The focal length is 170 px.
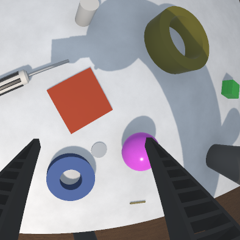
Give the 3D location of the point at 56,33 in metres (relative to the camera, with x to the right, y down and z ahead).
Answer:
(-0.089, -0.127, 0.217)

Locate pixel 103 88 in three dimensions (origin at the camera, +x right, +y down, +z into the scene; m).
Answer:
(-0.023, -0.046, 0.250)

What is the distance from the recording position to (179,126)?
1.016 ft

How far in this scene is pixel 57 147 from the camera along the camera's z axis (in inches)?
9.11

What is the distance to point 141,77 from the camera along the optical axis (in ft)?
0.892

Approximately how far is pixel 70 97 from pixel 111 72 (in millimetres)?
73

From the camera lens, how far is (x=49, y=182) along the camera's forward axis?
0.212 m

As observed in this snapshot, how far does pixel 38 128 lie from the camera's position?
219 mm

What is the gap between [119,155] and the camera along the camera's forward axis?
0.268 metres

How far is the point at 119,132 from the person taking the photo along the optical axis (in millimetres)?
265

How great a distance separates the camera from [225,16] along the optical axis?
1.194ft

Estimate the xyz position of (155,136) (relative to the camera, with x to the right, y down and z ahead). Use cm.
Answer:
(6.1, 2.7, 29.0)

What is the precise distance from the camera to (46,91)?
219mm
